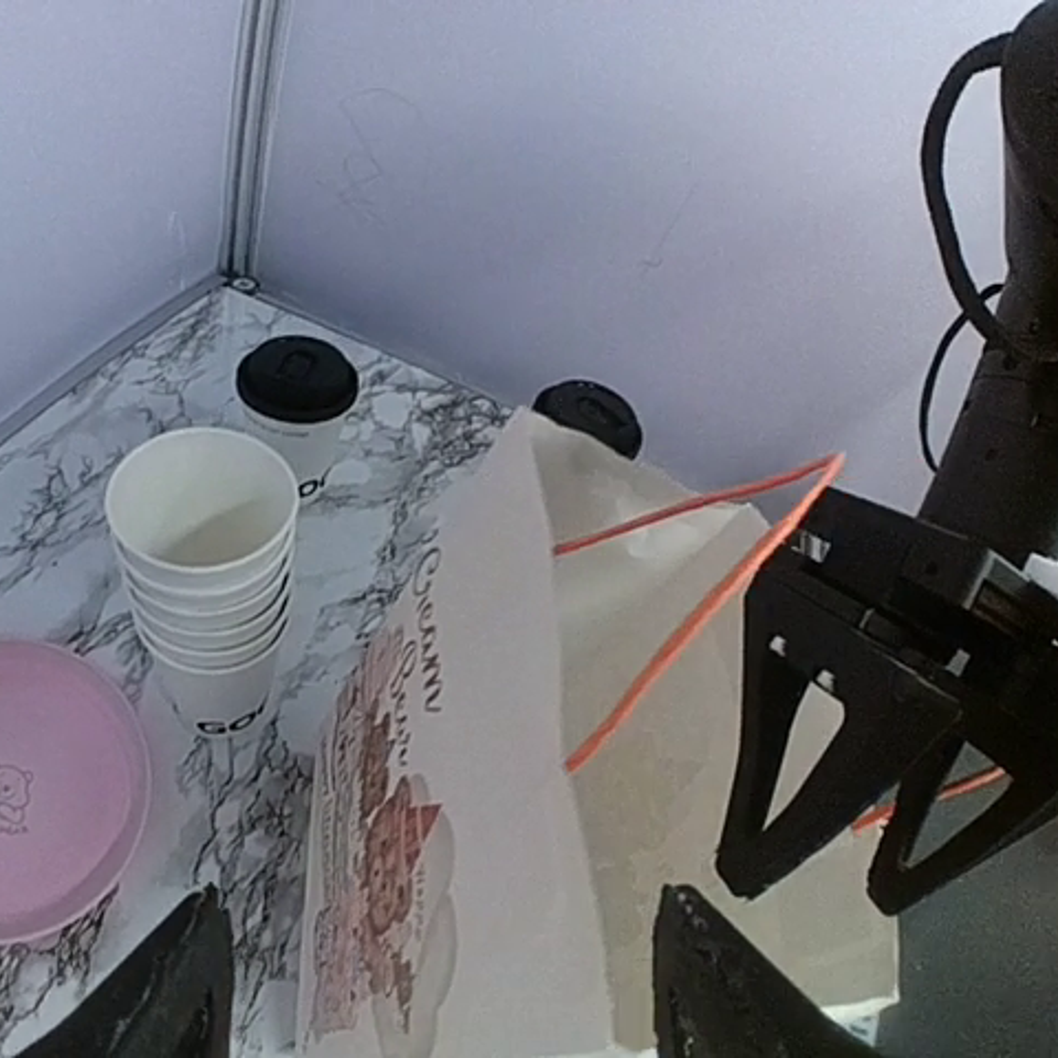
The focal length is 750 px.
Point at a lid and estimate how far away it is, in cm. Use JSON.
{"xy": [296, 380], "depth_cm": 50.9}
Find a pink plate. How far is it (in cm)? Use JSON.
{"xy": [3, 781], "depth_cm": 39.1}
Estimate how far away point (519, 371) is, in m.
0.787
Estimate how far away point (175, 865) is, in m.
0.393
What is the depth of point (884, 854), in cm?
18.8
